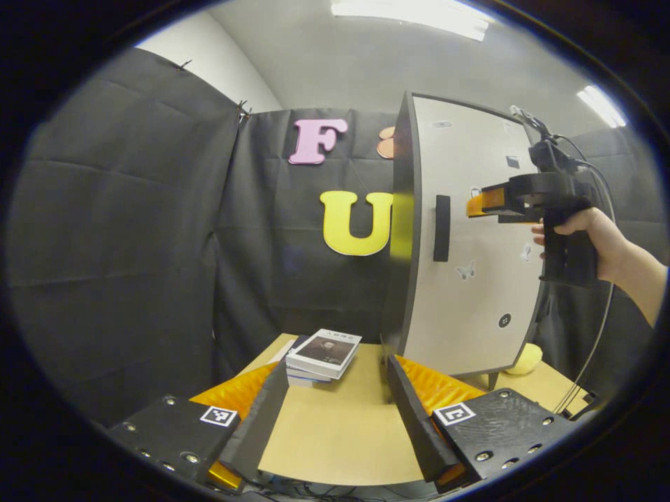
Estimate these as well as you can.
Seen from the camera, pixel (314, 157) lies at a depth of 102 centimeters.
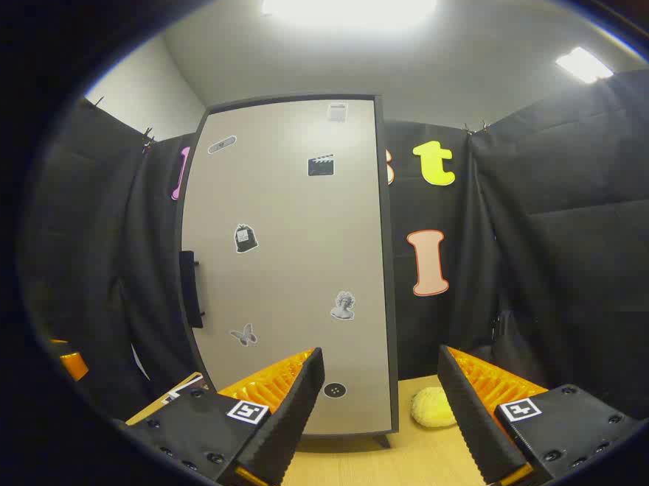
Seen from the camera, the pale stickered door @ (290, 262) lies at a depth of 37 centimeters.
